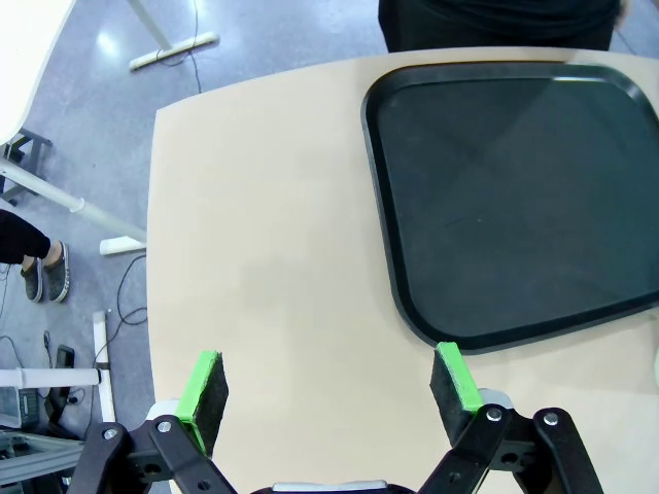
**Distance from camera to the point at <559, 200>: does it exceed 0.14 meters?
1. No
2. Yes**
2.

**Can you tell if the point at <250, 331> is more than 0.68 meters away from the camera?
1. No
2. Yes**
1.

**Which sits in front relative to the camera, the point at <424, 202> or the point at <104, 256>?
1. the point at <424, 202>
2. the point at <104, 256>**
1.

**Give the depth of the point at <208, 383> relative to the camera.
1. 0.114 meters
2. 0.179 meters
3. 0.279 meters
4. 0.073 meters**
1.

